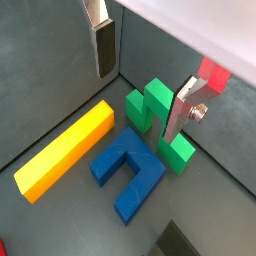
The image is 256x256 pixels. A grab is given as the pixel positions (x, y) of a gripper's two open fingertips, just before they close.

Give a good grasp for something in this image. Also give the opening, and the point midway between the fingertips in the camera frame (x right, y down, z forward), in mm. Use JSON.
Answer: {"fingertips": [[126, 170], [158, 210]], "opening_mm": 79, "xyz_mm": [30, 83, 286]}

